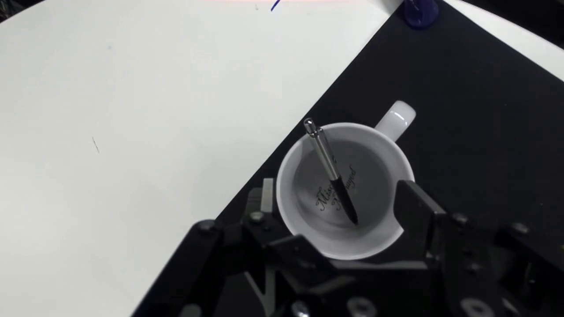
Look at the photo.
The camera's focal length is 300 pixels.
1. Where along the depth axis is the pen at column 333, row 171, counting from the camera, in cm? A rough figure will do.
Estimated at 22 cm.
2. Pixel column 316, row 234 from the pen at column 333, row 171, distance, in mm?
The distance is about 52 mm.
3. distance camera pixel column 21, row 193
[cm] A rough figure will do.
Close to 36 cm.
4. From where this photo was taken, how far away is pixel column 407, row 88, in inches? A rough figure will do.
It's about 11 in away.
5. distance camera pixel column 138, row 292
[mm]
About 319 mm from the camera.
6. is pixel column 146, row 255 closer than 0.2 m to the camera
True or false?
False.
